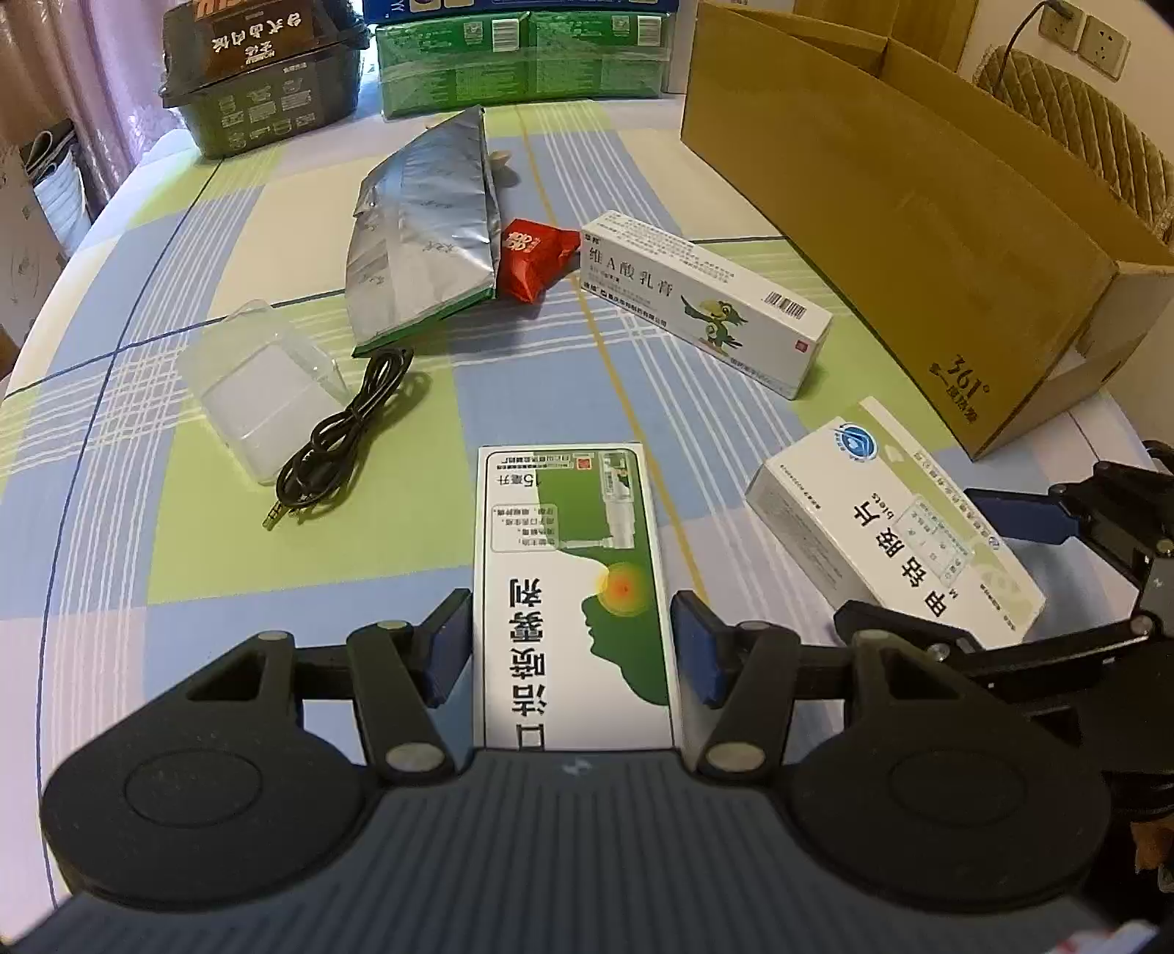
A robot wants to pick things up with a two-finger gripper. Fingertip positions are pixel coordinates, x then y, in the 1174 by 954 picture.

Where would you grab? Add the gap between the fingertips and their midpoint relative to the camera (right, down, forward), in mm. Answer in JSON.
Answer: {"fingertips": [[316, 413], [400, 462]], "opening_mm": 50, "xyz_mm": [-91, -13, 212]}

